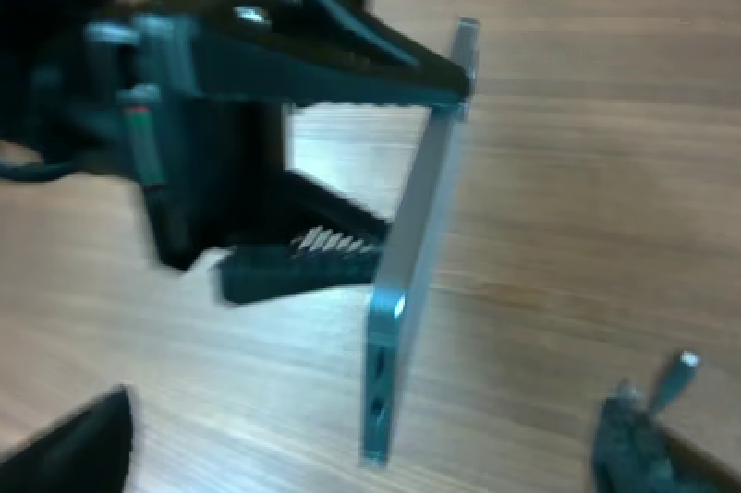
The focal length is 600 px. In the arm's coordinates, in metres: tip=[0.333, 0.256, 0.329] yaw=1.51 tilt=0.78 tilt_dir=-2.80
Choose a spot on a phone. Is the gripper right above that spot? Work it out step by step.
Phone: at (407, 246)
Spot straight below the gripper: (549, 390)
Gap right in the image ≈ -0.001 m
Gap up in the image ≈ 0.034 m
Image right, in the arm's axes = (cos(yaw), sin(yaw)) = (cos(1.51), sin(1.51)) = (0.061, 0.998)
Image up, in the arm's axes = (-sin(yaw), cos(yaw)) = (-0.998, 0.061)
Move = gap right · image right + gap up · image up = -0.001 · (0.061, 0.998) + 0.034 · (-0.998, 0.061) = (-0.034, 0.001) m
Target = tip + move = (0.333, 0.256) + (-0.034, 0.001) = (0.299, 0.257) m
Length of the move = √((-0.034)² + 0.001²) = 0.034 m
Lined up (within 0.02 m)? 0.034 ≥ 0.02, so no
